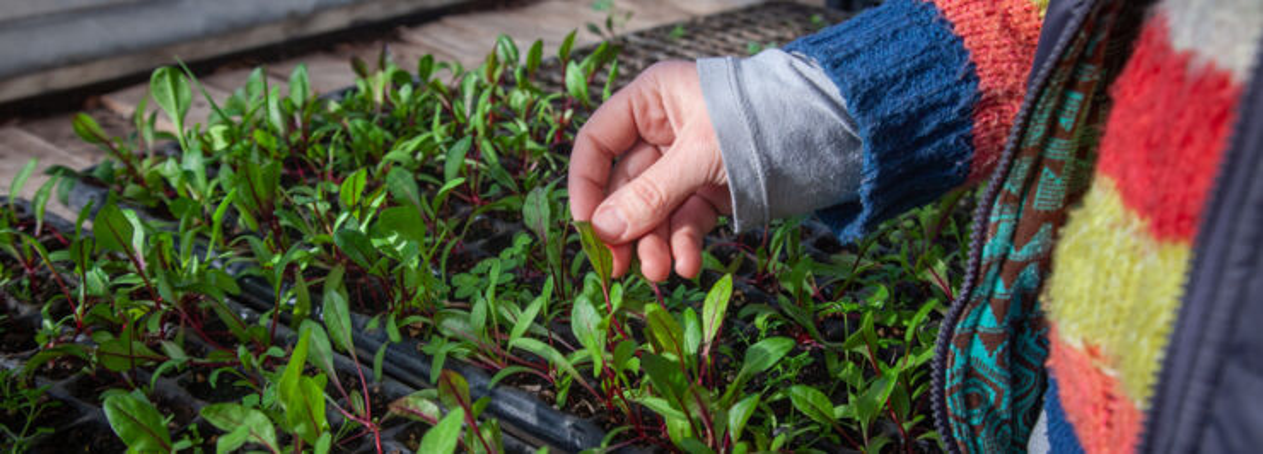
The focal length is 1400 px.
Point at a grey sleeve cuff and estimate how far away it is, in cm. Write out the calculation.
Pixel: (780, 135)
Edge pixels: (739, 58), (818, 209)
Span in pixels = sqrt((818 - 739)**2 + (209 - 58)**2) = 170 px
Actual span ~ 7.5 cm
Distance from the camera = focal length * actual span / span in pixels = 1400 * 7.5 / 170 = 61.8 cm
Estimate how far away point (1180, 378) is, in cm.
42.8
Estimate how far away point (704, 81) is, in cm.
61.5
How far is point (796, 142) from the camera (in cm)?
62.1
